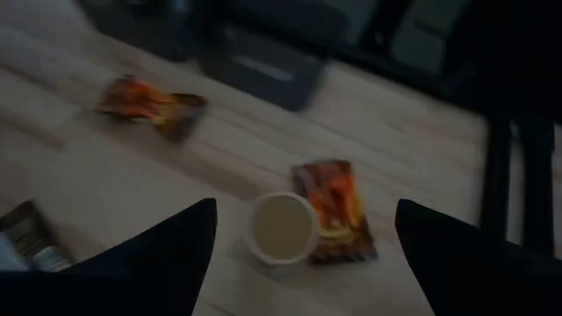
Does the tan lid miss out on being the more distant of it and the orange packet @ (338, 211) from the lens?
yes
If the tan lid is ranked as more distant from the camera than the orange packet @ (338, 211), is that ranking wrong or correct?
wrong
